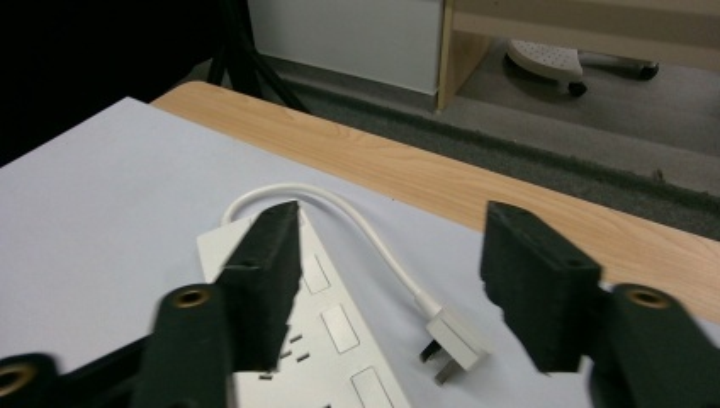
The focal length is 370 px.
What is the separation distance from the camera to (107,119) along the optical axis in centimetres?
46.0

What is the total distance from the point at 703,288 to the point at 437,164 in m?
0.233

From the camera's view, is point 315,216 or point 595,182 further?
point 595,182

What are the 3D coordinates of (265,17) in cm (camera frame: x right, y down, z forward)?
(-42.2, -83.8, 165.8)

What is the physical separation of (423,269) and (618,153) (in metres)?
1.322

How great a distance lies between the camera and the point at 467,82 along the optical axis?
1.650m

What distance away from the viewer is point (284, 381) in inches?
8.10

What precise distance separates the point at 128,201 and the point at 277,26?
153.4 centimetres

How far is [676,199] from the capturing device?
3.670 feet

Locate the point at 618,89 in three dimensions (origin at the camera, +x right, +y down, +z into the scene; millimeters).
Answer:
(1085, -478, 1530)

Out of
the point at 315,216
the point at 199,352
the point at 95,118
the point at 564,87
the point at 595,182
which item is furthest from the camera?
the point at 564,87

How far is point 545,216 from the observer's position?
0.330 meters

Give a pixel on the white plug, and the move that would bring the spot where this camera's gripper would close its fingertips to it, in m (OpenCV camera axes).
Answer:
(455, 339), offset (0.045, 0.069, 0.093)

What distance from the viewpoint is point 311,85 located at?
5.721 feet

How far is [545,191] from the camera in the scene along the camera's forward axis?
34.9 centimetres

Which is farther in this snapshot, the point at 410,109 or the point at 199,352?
the point at 410,109

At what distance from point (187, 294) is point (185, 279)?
0.801 feet

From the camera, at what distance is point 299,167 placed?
0.368 metres
